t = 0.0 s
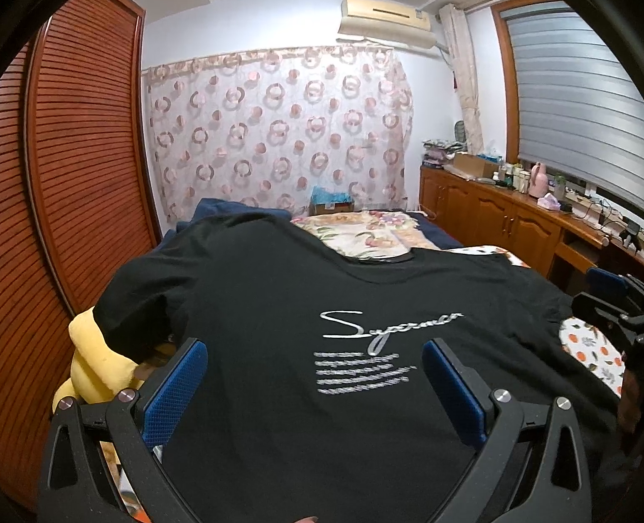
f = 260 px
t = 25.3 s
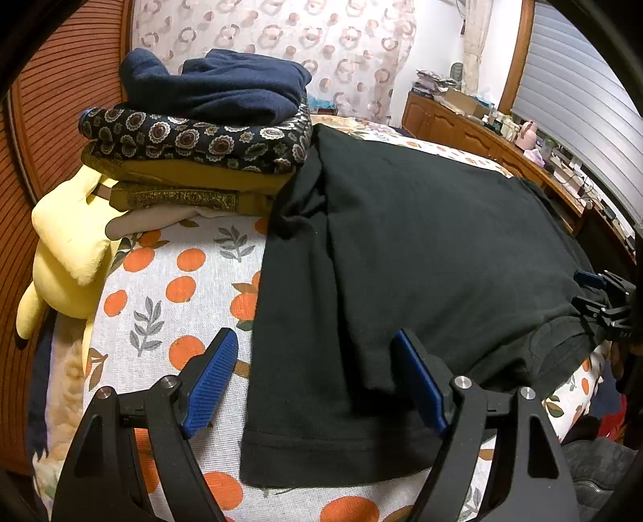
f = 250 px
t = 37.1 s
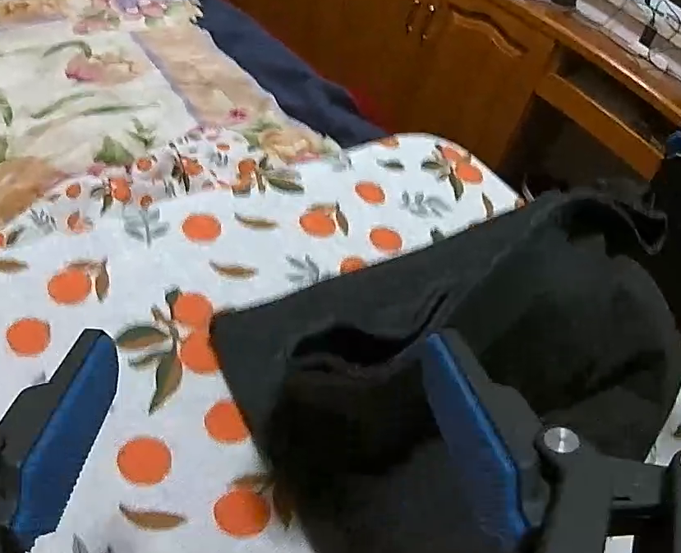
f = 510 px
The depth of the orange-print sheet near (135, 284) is 21 cm.
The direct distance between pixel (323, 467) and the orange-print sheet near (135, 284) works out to 11 cm.
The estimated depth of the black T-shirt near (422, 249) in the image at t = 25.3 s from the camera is 16 cm.
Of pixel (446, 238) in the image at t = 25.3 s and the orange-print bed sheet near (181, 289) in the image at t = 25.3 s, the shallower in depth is the orange-print bed sheet near (181, 289) in the image at t = 25.3 s.
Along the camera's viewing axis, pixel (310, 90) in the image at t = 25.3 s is 153 cm out.
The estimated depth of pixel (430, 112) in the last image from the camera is 133 cm.
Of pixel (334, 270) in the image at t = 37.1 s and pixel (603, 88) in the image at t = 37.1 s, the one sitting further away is pixel (603, 88) in the image at t = 37.1 s.
